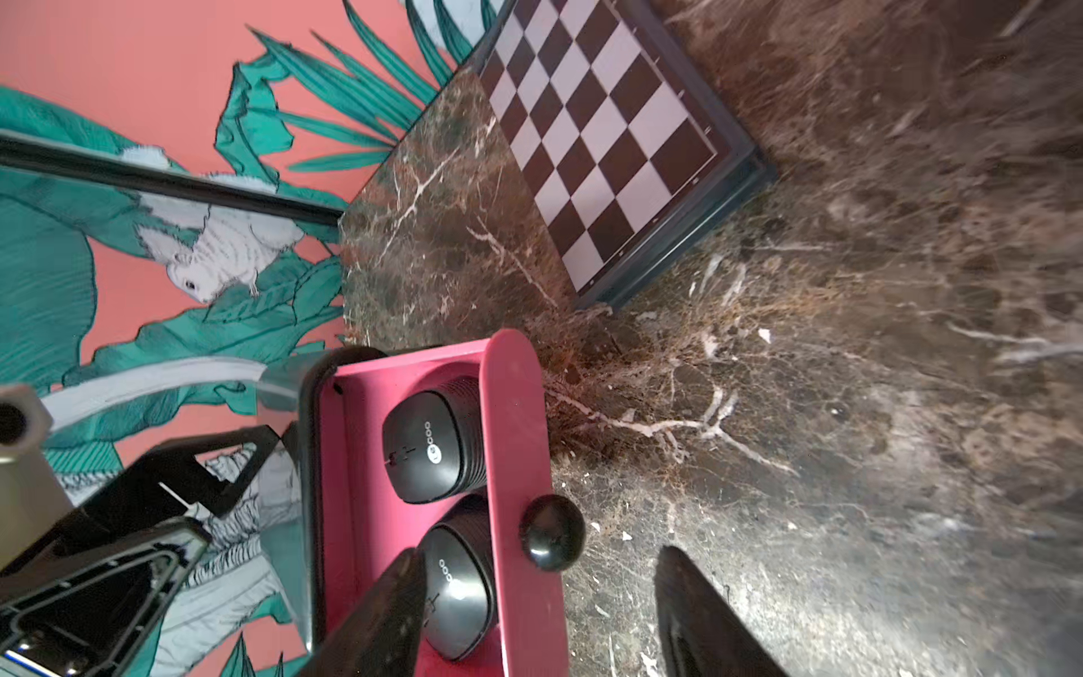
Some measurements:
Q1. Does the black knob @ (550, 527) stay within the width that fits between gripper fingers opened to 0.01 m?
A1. No

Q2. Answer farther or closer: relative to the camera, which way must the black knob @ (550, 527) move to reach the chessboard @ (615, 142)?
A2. farther

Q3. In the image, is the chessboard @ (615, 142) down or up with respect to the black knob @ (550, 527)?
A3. up

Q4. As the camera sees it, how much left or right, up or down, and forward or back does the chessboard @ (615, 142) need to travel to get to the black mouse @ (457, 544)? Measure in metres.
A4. 0.089 to the left; 0.212 down; 0.049 back

